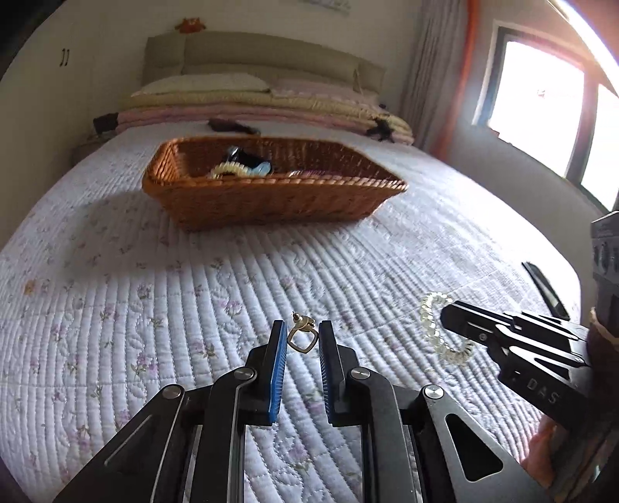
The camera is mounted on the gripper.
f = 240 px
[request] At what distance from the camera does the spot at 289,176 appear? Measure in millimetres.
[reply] 193
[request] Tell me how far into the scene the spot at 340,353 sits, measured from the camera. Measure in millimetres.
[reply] 94
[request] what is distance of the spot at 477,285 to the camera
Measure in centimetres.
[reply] 23.6
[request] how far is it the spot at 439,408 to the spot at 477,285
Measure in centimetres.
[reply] 24.9
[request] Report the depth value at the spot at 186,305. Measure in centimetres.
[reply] 15.2
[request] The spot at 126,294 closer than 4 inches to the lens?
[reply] No
